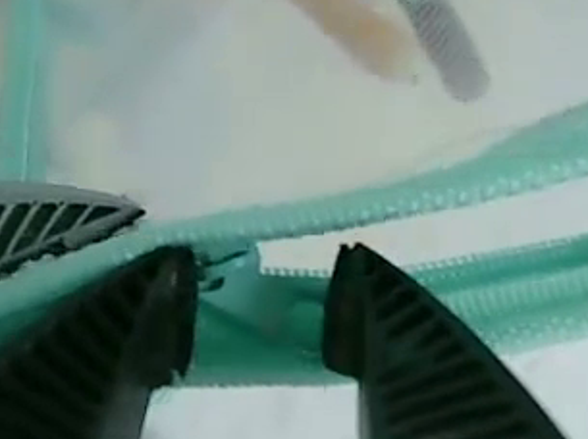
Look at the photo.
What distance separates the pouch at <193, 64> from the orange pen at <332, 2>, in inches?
1.6in.

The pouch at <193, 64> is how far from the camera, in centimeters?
22.0cm.

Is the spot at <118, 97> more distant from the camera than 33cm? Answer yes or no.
No.

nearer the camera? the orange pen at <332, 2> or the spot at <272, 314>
The spot at <272, 314>.

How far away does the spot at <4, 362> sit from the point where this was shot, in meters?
0.104m.

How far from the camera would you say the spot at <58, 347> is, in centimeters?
10.8cm.

